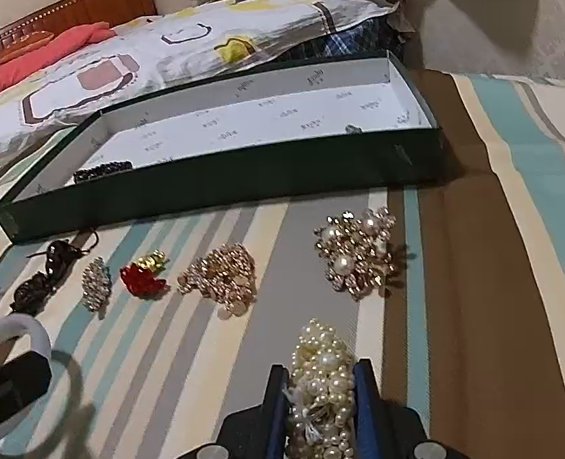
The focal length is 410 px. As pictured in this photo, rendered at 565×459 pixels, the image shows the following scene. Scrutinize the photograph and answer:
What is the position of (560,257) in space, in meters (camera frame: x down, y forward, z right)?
(0.010, 0.158, 0.129)

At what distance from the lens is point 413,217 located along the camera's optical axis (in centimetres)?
20.5

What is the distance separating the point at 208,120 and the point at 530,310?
338 mm

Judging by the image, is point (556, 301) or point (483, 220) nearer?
point (556, 301)

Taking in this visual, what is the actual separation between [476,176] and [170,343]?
191mm

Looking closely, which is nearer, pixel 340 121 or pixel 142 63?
pixel 340 121

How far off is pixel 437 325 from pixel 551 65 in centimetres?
81.7

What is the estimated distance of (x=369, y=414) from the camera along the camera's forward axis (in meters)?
0.09

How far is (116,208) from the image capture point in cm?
25.9

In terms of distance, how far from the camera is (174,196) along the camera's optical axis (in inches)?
9.81

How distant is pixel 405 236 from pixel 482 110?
182mm

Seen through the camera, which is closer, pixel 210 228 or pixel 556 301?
pixel 556 301

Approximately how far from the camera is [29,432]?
13.9 centimetres

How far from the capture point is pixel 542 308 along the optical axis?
139 mm

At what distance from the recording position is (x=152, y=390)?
0.15 m

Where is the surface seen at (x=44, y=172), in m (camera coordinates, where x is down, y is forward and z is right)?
(-0.059, 0.336, -0.224)

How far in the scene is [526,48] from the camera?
2.302 feet

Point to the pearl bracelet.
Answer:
(324, 420)
